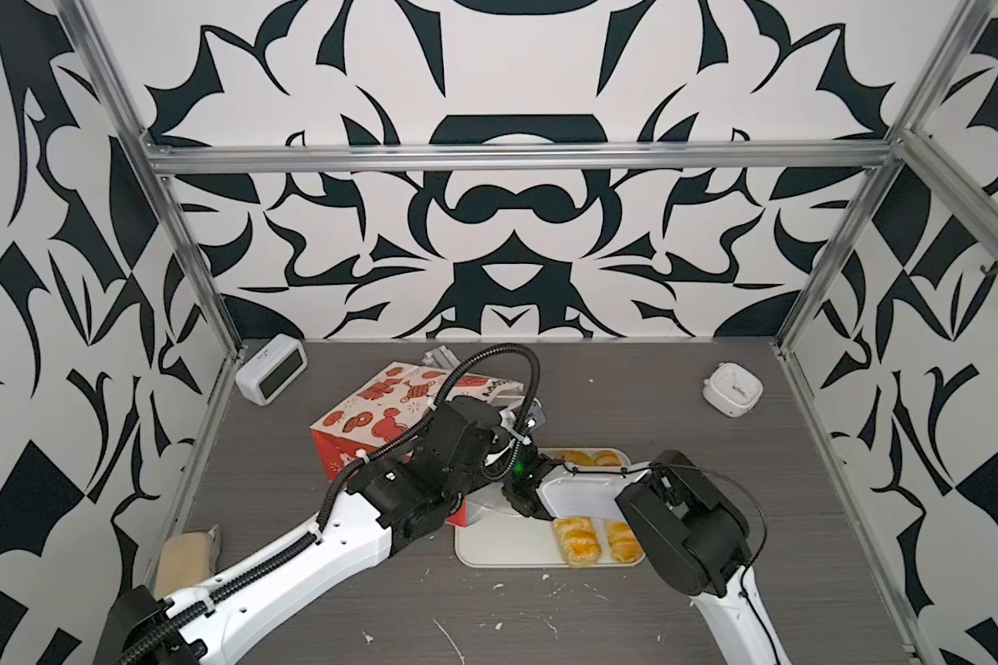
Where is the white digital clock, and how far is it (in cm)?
(272, 366), 108.9 cm
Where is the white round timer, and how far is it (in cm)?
(732, 389), 111.0 cm
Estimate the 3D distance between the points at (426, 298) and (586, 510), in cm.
63.2
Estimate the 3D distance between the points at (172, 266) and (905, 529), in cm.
132.1
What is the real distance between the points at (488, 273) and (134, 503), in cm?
73.7
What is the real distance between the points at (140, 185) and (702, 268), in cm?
101.7
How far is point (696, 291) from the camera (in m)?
1.188
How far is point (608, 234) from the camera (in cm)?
108.8
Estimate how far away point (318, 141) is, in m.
0.946
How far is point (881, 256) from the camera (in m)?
0.996
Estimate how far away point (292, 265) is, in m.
1.131
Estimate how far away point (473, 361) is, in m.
0.561
